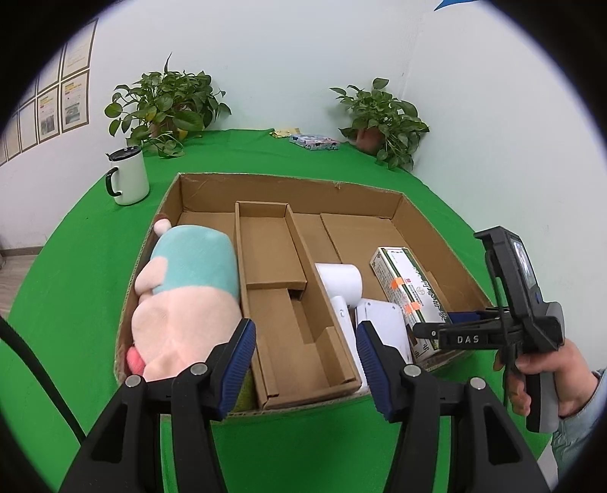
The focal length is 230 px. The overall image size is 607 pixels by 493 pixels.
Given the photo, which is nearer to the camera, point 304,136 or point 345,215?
point 345,215

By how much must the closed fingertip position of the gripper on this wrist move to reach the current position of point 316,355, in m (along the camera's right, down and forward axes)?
(0.009, 0.047, 0.067)

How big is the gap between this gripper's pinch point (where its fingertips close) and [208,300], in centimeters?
7.6

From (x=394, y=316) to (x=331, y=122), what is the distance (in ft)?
3.359

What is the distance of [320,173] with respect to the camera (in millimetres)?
624

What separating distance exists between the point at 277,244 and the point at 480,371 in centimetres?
34.7

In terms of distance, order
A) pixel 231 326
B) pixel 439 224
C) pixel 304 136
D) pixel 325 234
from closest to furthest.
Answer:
pixel 231 326 → pixel 325 234 → pixel 439 224 → pixel 304 136

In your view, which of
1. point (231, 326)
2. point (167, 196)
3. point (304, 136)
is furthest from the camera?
point (304, 136)

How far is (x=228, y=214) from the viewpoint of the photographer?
38.3 cm

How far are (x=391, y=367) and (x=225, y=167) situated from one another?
23.71 inches

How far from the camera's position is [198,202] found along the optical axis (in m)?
0.359

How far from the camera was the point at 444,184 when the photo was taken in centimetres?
74.4

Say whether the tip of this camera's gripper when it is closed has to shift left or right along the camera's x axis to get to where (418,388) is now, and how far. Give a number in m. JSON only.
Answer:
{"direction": "right", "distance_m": 0.038}

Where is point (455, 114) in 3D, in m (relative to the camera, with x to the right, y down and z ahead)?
(0.562, -0.562, 0.613)

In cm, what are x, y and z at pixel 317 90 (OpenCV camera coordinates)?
(5.1, -78.3, 84.2)

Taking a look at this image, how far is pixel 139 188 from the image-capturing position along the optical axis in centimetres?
36.7

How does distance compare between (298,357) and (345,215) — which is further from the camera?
(345,215)

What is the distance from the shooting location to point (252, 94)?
0.801 metres

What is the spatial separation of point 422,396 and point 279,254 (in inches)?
8.98

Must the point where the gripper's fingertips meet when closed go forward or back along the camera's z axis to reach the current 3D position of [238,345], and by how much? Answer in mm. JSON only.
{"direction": "back", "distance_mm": 36}

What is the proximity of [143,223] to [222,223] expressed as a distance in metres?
0.153

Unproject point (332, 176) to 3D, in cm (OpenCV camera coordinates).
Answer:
(7.6, -24.8, 63.3)

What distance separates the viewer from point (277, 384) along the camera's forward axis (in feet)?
0.545

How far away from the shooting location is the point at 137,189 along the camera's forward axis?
364mm

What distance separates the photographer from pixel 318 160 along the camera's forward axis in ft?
2.339

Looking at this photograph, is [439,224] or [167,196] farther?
[439,224]

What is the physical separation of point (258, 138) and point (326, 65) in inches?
19.11
